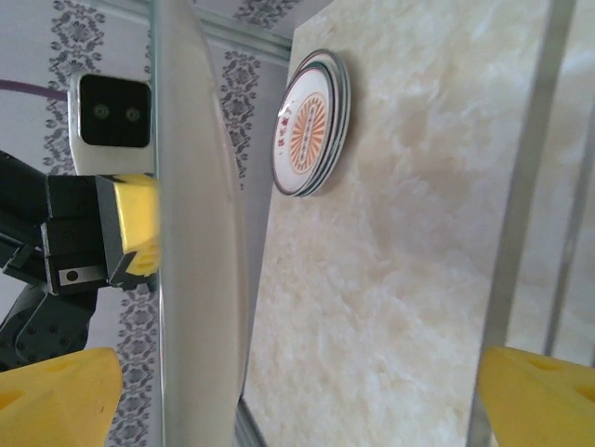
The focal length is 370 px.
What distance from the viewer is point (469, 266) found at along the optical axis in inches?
11.35

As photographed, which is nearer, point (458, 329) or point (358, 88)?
point (458, 329)

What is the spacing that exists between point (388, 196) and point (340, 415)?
26.1 centimetres

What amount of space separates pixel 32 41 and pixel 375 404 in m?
0.691

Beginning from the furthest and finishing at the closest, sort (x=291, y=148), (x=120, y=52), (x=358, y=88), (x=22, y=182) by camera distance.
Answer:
(x=120, y=52) → (x=291, y=148) → (x=358, y=88) → (x=22, y=182)

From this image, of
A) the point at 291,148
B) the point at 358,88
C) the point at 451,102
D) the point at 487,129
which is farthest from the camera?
the point at 291,148

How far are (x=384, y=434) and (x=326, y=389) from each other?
111 mm

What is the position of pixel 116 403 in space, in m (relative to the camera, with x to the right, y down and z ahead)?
(-0.047, 0.046, 0.094)

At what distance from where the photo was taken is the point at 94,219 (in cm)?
21.1

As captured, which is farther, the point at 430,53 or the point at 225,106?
the point at 225,106

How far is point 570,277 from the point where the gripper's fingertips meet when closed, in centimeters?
21.3

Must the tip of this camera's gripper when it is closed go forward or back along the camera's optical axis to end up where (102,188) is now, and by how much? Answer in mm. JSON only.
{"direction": "forward", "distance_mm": 95}

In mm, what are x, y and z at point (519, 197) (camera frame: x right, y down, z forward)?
(157, -21, 256)

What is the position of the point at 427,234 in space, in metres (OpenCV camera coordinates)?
(0.118, 0.006, 0.332)

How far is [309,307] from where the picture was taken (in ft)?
1.702

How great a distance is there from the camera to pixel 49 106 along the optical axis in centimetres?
57.2

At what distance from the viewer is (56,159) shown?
0.587 m

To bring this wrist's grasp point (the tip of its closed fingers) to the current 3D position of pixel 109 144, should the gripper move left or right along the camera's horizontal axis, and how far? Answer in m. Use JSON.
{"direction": "left", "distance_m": 0.116}

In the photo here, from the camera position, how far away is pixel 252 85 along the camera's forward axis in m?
0.700

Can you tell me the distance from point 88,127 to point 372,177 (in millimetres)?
287

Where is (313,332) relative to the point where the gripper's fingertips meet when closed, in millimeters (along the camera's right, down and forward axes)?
(21, 109, 409)

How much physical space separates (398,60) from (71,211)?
1.119ft

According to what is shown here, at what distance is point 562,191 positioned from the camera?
23.1cm

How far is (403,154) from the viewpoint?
36.9 cm

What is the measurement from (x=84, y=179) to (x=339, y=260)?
0.312m

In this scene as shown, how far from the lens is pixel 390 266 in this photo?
372mm
